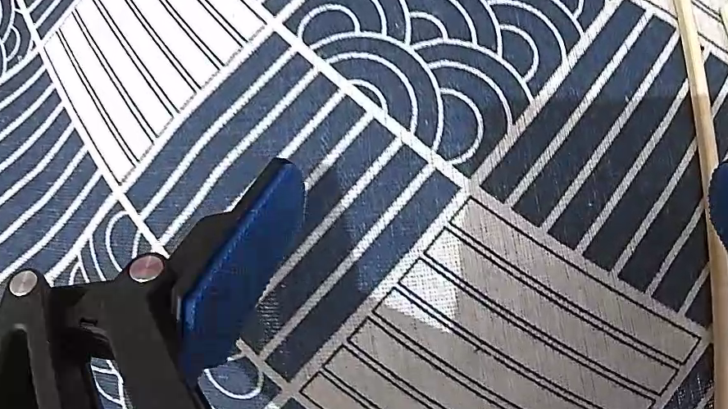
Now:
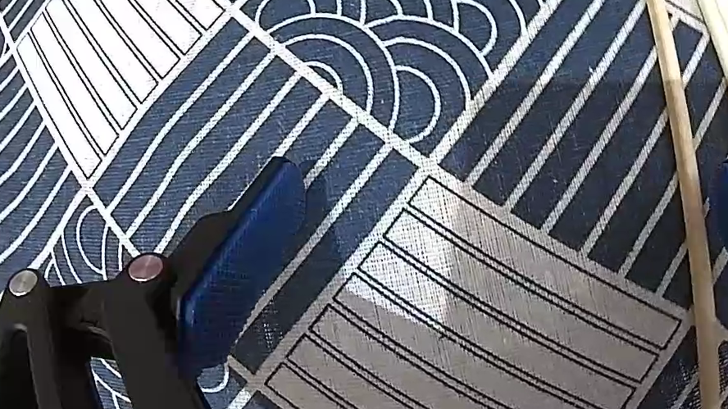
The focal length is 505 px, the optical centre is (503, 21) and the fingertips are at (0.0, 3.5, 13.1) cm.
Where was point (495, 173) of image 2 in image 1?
[534, 195]
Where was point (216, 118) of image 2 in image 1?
[257, 131]
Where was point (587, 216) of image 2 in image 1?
[618, 239]
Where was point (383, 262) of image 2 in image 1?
[423, 277]
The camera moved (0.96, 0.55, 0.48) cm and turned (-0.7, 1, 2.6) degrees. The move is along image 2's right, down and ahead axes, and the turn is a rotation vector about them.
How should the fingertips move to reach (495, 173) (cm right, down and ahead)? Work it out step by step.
In image 1: (534, 195)
Lens distortion: small
Without the rotation = (534, 195) rotated by (0.7, -1, -2.6) degrees = (533, 187)
Parallax in x = 533 − 495 = 38 px
Pixels from centre = 533 − 503 = 30 px
Depth = (focal length × move right − pixels from centre × move ahead) ÷ parallax = (505 × 0.96 − 30 × 0.48) ÷ 38 = (484.8 − 14.4) ÷ 38 = 470.4 ÷ 38 = 12.4 cm
Right of the camera = (x − centre x) × depth ÷ focal length = (495 − 503) × 12.4 ÷ 505 = -0.2 cm
Down from the camera = (y − centre y) × depth ÷ focal length = (173 − 21) × 12.4 ÷ 505 = 3.7 cm
From the fingertips = (right, down, depth) − fingertips = (-0.2, 3.7, 12.4) − (0.0, 3.5, 13.1) = (-0.2, 0.2, -0.7) cm
If I closed now, would that point be between the fingertips? yes
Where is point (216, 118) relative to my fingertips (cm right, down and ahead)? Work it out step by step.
In image 1: (257, 131)
Lens distortion: too large to triangulate
Depth ≈ 11.9 cm
Right of the camera ≈ -7.8 cm
Down from the camera ≈ 2.6 cm
From the fingertips = (right, down, depth) − fingertips = (-7.8, 2.6, 11.9) − (0.0, 3.5, 13.1) = (-7.8, -0.9, -1.2) cm
If I closed now, would that point be between the fingertips? no
